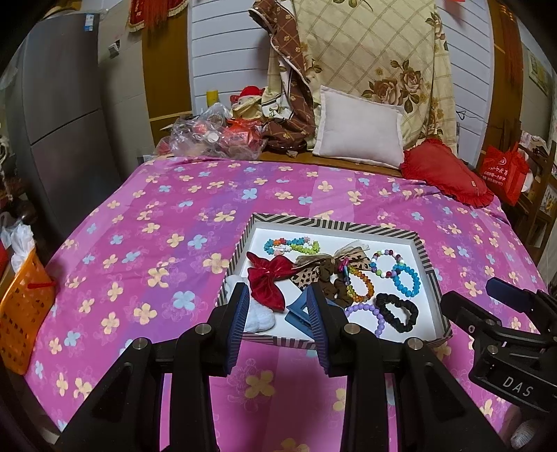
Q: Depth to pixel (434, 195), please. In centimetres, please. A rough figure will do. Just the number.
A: 56
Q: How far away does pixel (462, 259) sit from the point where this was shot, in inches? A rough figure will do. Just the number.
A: 14
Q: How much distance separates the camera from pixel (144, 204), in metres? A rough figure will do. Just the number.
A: 0.50
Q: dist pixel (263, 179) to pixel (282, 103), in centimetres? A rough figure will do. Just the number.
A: 49
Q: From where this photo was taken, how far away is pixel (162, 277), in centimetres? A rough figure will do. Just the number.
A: 33
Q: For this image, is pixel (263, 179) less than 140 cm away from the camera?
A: Yes.
